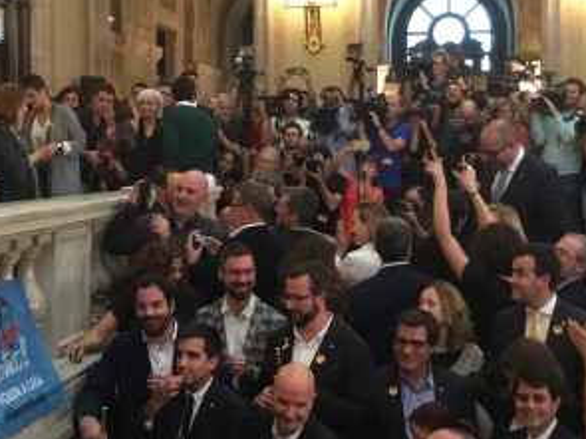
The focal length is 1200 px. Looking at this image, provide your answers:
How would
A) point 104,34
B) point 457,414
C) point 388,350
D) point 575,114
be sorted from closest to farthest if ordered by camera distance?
point 457,414 < point 388,350 < point 575,114 < point 104,34

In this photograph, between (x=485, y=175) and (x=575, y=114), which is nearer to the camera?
(x=485, y=175)

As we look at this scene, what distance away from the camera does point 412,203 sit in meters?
8.19

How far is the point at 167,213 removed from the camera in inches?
251

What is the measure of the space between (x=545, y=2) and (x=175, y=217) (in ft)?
37.2

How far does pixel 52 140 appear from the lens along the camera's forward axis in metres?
7.64

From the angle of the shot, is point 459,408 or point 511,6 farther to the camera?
point 511,6

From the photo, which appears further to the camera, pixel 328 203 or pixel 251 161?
pixel 251 161

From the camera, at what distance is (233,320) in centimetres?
547

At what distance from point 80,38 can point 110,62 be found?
0.90 m

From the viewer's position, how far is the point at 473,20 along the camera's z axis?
34.3 metres

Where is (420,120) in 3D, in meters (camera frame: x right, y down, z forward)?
(1.08, -0.85, 10.32)

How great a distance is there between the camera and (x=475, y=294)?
19.2 feet

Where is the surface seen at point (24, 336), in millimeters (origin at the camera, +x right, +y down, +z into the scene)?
(-1063, 466, 4705)

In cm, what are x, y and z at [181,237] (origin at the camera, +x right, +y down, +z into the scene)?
(-59, 9, 632)

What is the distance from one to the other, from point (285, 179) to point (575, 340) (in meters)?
4.54

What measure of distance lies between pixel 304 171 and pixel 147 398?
4.20 m

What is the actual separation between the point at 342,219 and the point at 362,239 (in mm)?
2198

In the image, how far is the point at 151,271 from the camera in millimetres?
5551

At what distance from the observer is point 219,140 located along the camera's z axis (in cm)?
1037

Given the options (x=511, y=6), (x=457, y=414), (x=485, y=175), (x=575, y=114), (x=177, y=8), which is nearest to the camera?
(x=457, y=414)

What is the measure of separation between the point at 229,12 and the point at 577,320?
2269 centimetres

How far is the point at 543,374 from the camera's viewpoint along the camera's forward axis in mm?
4443
